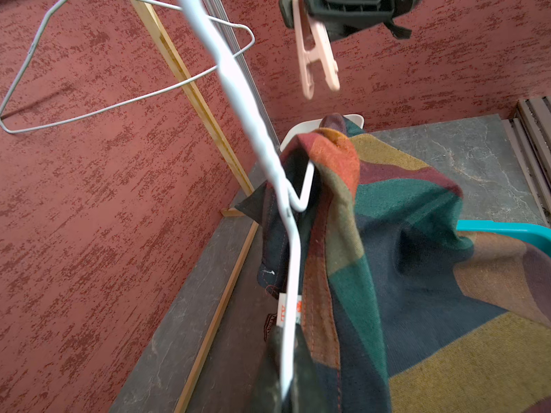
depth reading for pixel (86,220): 43.4 centimetres
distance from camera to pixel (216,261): 60.6 centimetres
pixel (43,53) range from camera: 38.2 centimetres
